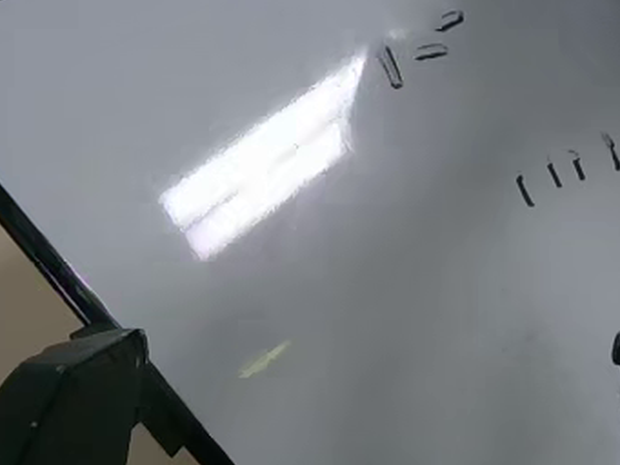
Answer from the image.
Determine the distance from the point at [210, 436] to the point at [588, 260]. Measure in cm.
10.7
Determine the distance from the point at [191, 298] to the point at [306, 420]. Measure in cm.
3.5
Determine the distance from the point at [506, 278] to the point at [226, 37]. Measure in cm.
8.7
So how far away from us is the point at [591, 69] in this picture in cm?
19.8
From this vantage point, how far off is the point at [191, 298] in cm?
14.7
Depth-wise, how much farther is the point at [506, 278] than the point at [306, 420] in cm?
2.6
